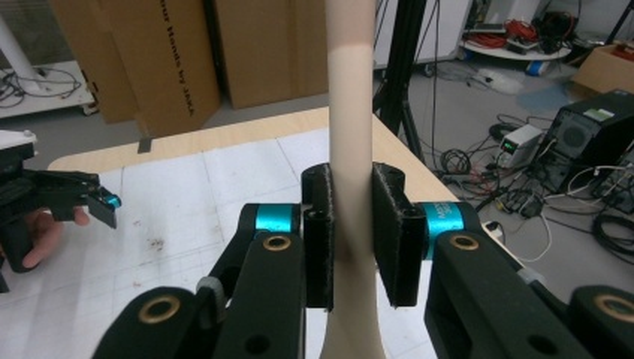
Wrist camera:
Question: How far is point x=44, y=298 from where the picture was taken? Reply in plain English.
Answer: The range from the camera to point x=44, y=298 is 1.1 feet.

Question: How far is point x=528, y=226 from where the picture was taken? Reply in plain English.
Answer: The range from the camera to point x=528, y=226 is 4.3 feet.

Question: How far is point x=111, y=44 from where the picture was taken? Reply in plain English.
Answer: The range from the camera to point x=111, y=44 is 3.6 feet.

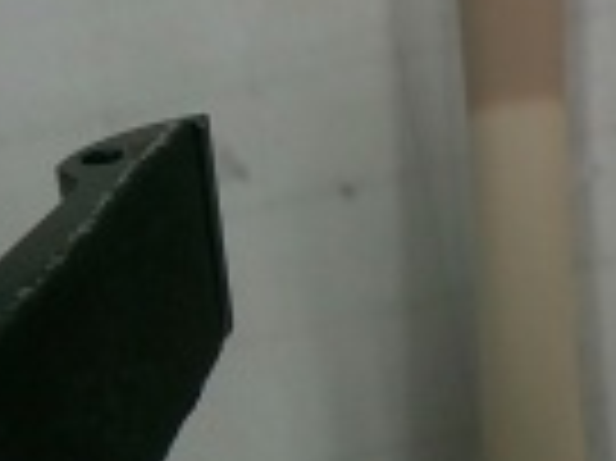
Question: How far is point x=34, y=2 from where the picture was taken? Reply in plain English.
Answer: The range from the camera to point x=34, y=2 is 0.6 feet.

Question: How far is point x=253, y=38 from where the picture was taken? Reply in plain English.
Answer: The range from the camera to point x=253, y=38 is 0.6 feet.

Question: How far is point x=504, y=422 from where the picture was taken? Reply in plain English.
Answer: The range from the camera to point x=504, y=422 is 0.5 feet.

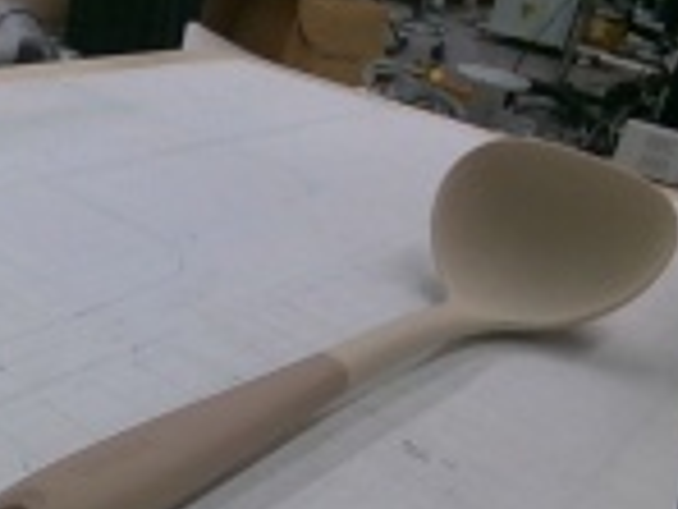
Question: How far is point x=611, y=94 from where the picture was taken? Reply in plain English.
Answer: The range from the camera to point x=611, y=94 is 11.4 feet.

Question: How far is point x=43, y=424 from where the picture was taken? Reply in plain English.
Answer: The range from the camera to point x=43, y=424 is 0.9 feet.

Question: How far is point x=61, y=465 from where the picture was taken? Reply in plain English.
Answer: The range from the camera to point x=61, y=465 is 0.7 feet.

